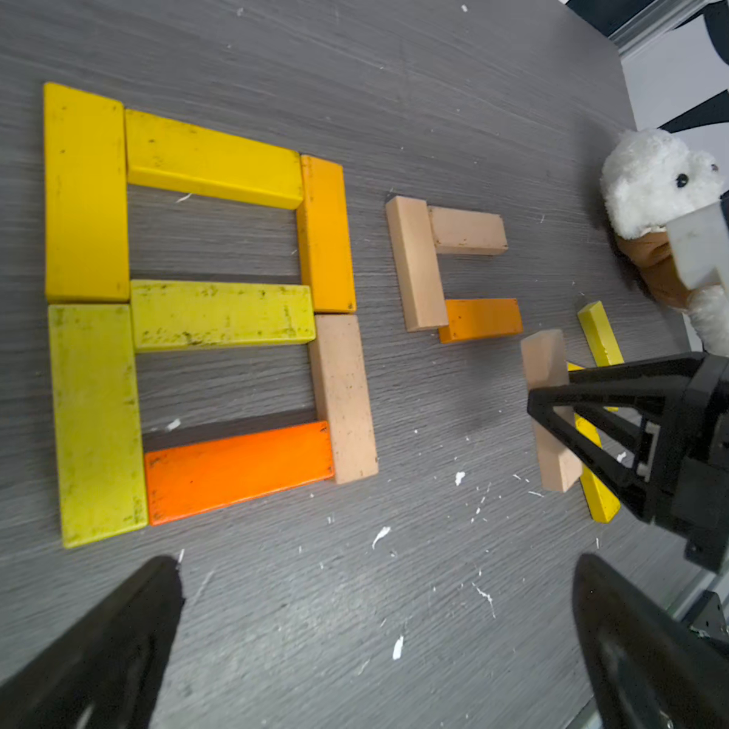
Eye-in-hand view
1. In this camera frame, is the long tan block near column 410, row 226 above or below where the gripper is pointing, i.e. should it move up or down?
up
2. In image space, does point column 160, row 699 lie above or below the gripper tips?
below
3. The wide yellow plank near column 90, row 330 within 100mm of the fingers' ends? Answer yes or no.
no
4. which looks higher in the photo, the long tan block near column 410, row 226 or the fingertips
the long tan block near column 410, row 226
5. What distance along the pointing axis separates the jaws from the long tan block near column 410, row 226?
234mm
